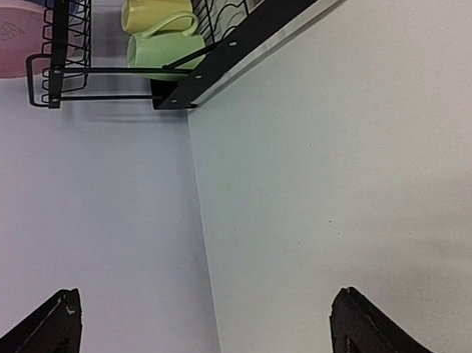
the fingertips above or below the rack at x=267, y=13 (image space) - Below
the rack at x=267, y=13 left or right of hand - Right
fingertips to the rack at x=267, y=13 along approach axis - 26.5 cm
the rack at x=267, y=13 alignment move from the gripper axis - Right by 5.6 cm, up by 6.2 cm
